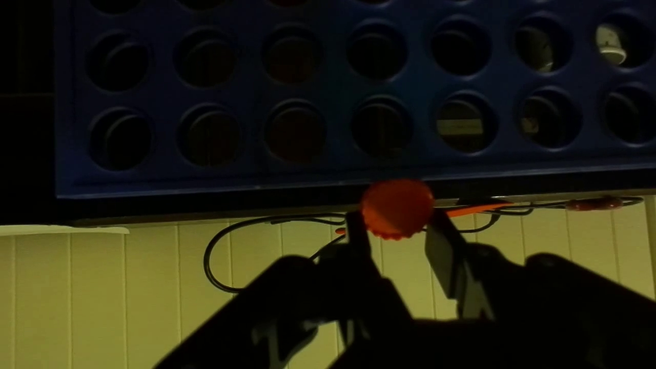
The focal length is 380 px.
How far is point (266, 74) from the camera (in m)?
0.154
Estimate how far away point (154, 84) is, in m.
0.152
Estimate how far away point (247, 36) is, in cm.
15.5
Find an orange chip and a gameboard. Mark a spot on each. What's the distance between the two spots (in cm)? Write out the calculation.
Orange chip: pixel (396, 205), depth ≈ 15.9 cm
Gameboard: pixel (335, 91), depth ≈ 15.4 cm
Gap across the image ≈ 5.4 cm
Depth gap = 15.9 - 15.4 = 0.5 cm
Total distance = √(gap across the image² + depth gap²) = √(5.4² + 0.5²) = 5.4 cm
